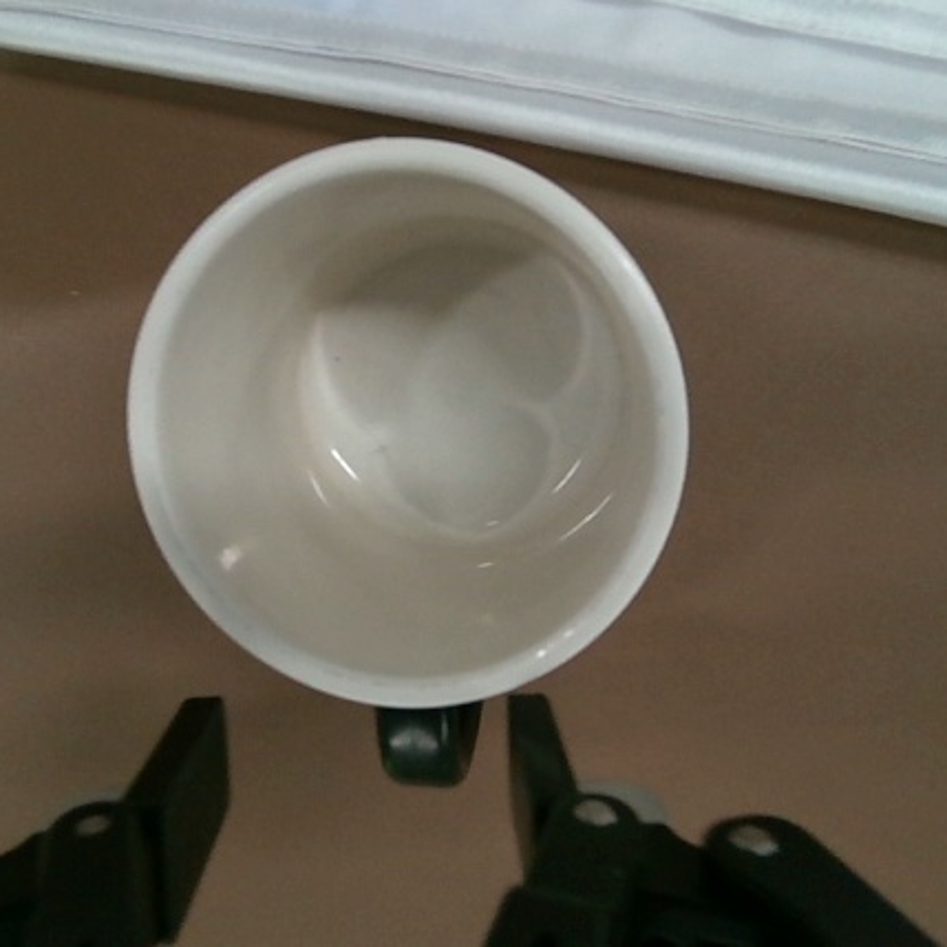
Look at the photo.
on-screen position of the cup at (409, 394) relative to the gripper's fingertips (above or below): above
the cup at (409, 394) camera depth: 0.20 m
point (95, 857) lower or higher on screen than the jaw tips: lower
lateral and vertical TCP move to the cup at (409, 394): 0.01 m to the right; 0.06 m up
